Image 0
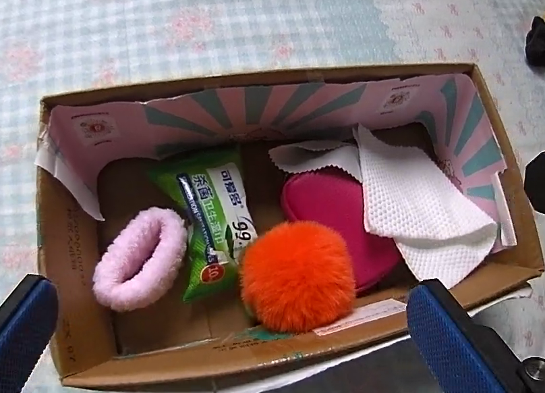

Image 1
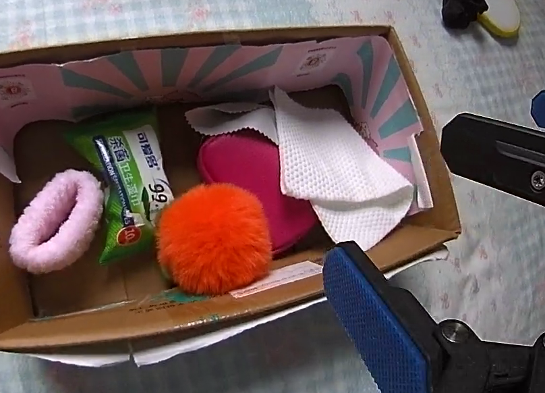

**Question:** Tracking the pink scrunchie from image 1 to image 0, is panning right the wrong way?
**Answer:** no

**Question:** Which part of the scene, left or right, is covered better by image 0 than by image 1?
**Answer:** left

